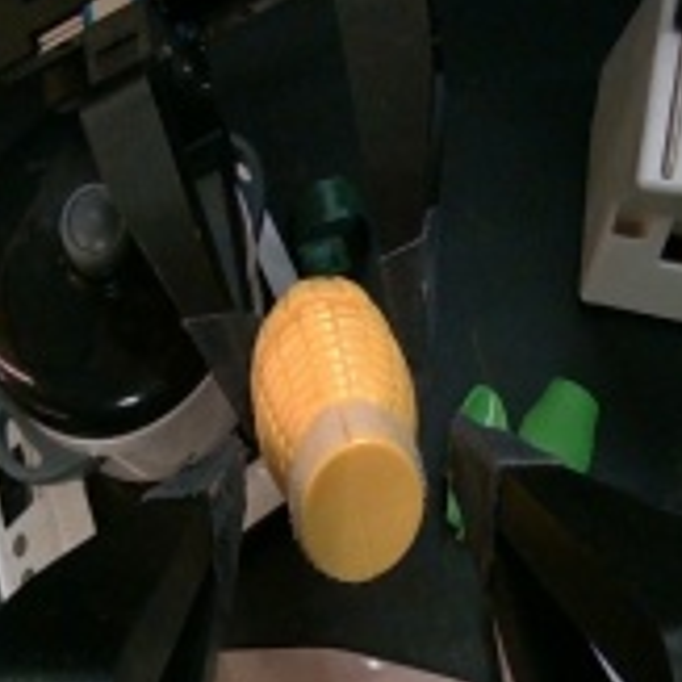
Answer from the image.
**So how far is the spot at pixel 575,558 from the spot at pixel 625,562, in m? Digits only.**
0.008

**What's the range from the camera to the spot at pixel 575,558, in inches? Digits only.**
3.7

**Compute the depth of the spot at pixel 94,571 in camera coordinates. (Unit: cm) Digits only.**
8.8

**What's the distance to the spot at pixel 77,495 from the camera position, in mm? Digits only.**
283

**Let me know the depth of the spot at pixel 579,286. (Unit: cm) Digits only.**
33.4

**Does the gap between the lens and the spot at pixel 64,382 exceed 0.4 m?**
Nope

